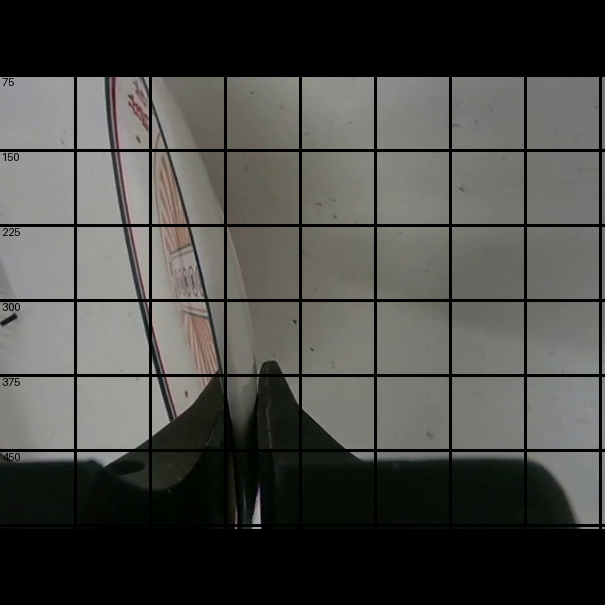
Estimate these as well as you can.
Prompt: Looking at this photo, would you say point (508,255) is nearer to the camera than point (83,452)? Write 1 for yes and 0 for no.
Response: 1

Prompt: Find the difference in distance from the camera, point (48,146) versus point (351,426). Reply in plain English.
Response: About 6.0 cm.

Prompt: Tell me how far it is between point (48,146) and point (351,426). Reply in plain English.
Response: The distance is about 22.4 cm.

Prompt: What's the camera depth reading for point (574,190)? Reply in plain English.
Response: The camera is 12.7 cm from point (574,190).

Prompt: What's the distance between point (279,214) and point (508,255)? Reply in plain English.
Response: Straight line: 8.0 cm.

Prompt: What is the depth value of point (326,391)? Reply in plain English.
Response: It's about 20.5 cm away.

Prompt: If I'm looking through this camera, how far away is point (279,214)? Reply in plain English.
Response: Approximately 18.2 cm.

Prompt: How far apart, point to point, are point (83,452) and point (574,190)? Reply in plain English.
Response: Roughly 42.8 cm.

